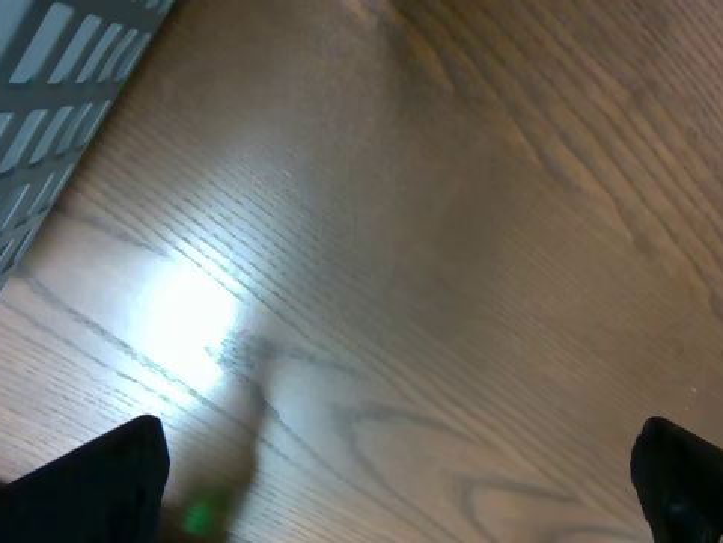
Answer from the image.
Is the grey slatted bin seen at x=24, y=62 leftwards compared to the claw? Yes.
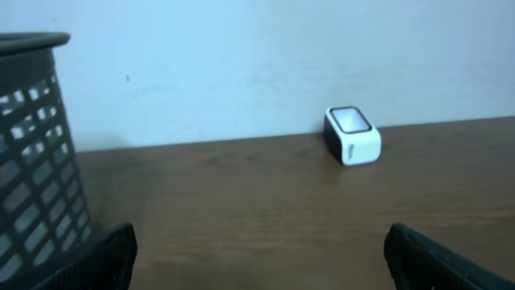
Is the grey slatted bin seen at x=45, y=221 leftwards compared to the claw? Yes.
